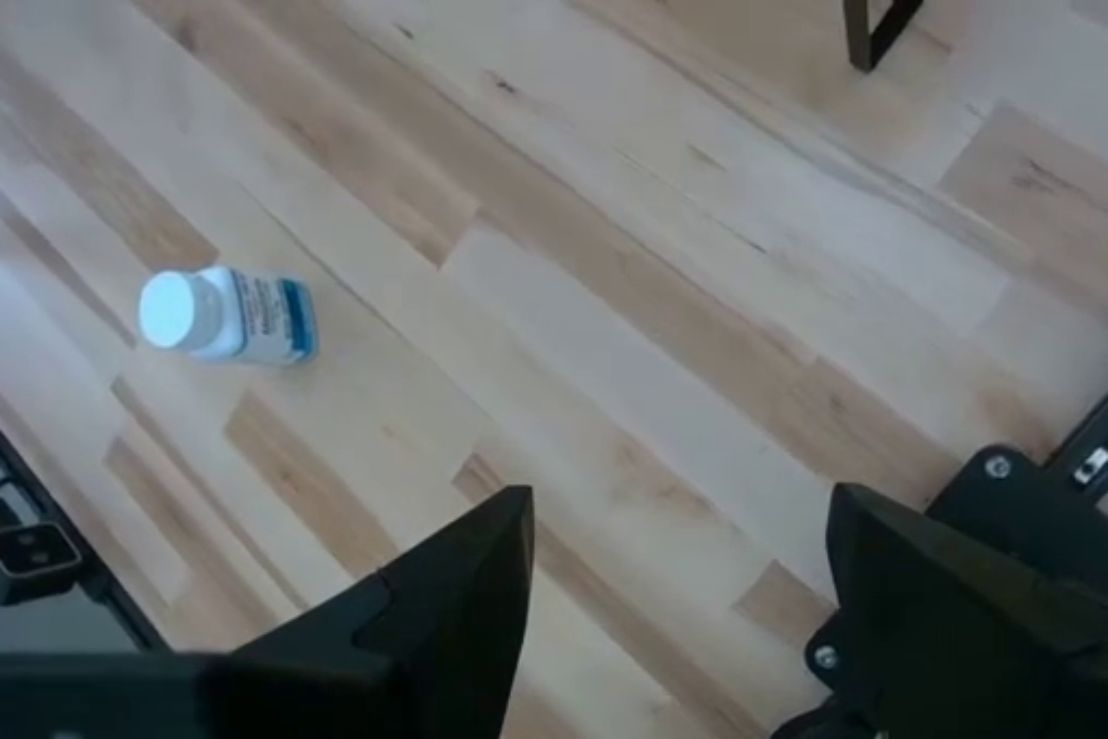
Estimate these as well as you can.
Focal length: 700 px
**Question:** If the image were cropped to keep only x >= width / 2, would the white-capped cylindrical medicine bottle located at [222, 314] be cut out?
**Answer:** yes

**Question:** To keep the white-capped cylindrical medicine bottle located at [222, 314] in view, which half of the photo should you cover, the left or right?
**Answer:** right

